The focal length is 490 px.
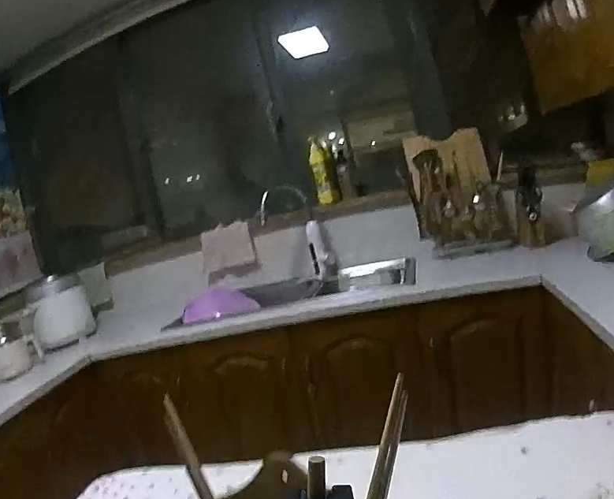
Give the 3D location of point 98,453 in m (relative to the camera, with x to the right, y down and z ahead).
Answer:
(-0.693, 0.635, 1.386)

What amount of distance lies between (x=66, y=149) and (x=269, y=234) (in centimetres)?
120.7

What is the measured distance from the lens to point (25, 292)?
1712mm

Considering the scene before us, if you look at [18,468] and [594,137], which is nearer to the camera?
[18,468]

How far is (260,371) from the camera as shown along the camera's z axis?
1.371m

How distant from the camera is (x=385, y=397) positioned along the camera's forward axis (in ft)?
4.279

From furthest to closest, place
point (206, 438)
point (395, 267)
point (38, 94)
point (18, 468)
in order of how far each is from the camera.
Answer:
1. point (38, 94)
2. point (395, 267)
3. point (206, 438)
4. point (18, 468)

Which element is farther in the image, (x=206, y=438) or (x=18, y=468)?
(x=206, y=438)

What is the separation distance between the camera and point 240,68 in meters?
2.005

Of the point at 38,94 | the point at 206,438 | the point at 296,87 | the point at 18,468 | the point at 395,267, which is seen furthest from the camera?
the point at 38,94

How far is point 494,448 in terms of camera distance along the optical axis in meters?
0.516

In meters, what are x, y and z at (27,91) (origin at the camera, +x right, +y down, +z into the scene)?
(-1.452, -0.944, 2.212)

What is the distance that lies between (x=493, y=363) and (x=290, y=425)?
0.623 m

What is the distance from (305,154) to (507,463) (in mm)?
1632

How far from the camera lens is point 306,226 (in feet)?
6.012

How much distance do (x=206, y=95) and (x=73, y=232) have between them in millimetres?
931

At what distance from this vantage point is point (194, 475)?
33.2 cm

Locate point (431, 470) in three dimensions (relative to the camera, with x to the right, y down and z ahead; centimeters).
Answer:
(14.9, 25.4, 51.5)

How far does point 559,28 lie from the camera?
1255 mm

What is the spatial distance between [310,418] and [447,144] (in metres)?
1.025

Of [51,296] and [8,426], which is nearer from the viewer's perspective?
[8,426]

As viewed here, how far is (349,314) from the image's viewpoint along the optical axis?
1296mm

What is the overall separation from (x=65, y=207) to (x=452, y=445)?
224.5cm
